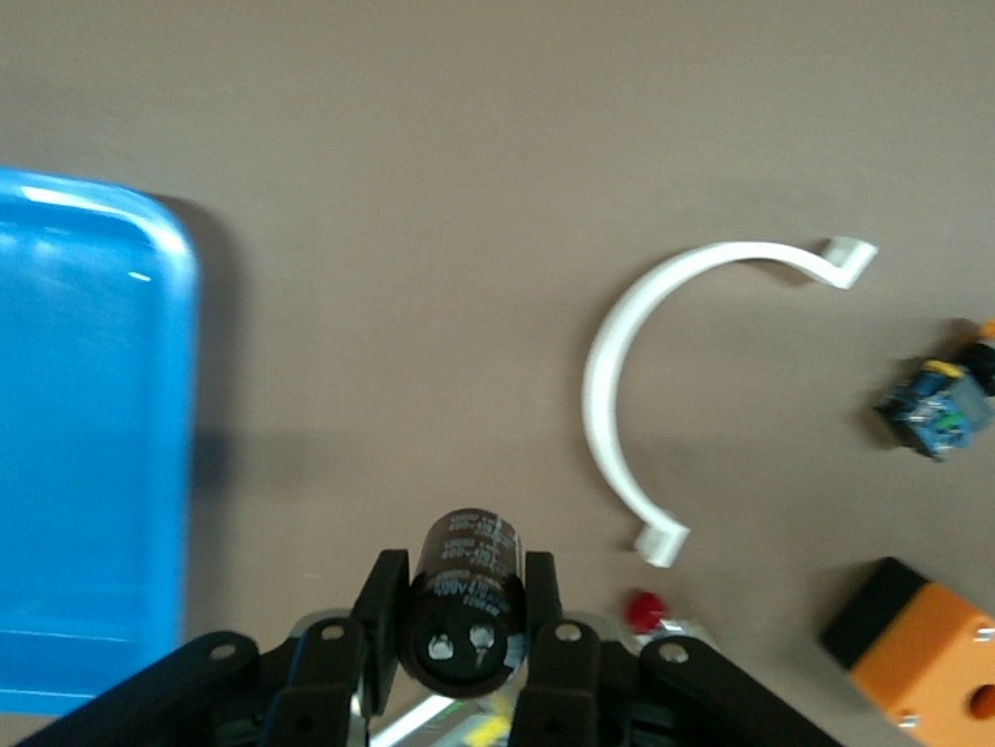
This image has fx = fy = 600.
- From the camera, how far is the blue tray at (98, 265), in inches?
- Around 11.4 inches.
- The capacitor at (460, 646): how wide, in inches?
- 1.0 inches, roughly.
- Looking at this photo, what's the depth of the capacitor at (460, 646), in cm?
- Estimated at 13.5 centimeters.
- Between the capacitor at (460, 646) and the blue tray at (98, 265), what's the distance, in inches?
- It comes to 10.6 inches.
